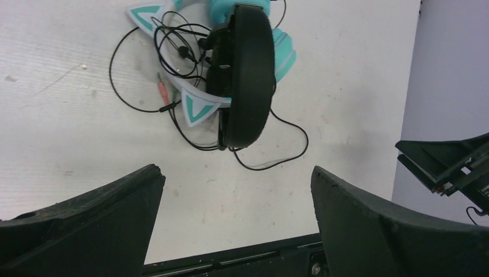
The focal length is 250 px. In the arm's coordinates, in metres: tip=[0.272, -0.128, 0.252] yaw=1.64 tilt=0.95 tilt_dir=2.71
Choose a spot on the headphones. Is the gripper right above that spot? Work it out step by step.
Headphones: pixel (252, 60)
Where the gripper would land: (144, 140)
Offset right in the picture ≈ 0.055 m
Offset up in the picture ≈ 0.082 m
Picture right, in the arm's axes = (cos(yaw), sin(yaw)) = (cos(1.64), sin(1.64)) = (-0.069, 0.998)
Picture up, in the arm's axes = (-sin(yaw), cos(yaw)) = (-0.998, -0.069)
Move = offset right × picture right + offset up × picture up = 0.055 × (-0.069, 0.998) + 0.082 × (-0.998, -0.069) = (-0.086, 0.049) m
New position = tip + move = (0.272, -0.128) + (-0.086, 0.049) = (0.186, -0.079) m
Length of the move = √((-0.086)² + 0.049²) = 0.099 m
Lined up (within 0.02 m)? 0.099 ≥ 0.02, so no
